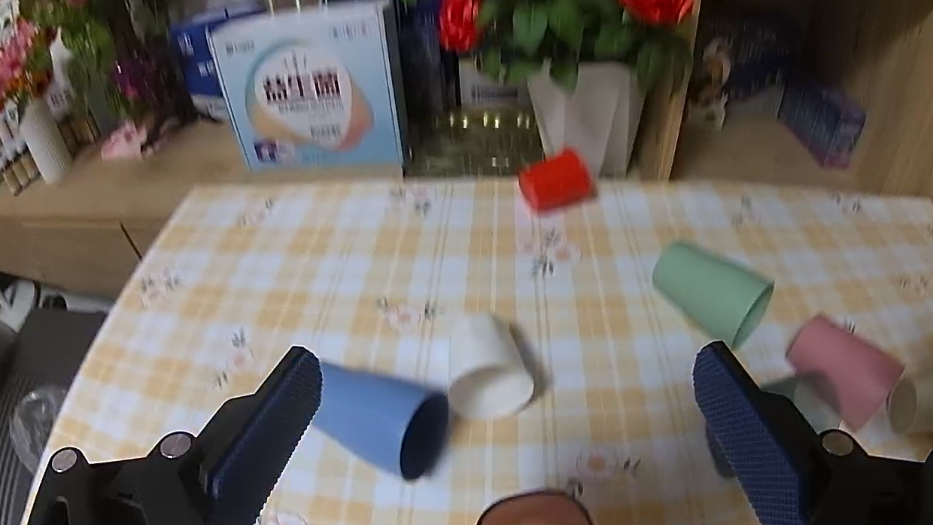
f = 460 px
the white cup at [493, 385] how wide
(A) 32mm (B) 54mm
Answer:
B
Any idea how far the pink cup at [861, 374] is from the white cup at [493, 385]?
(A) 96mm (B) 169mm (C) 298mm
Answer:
C
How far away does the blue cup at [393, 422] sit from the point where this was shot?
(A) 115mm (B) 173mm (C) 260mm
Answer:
C
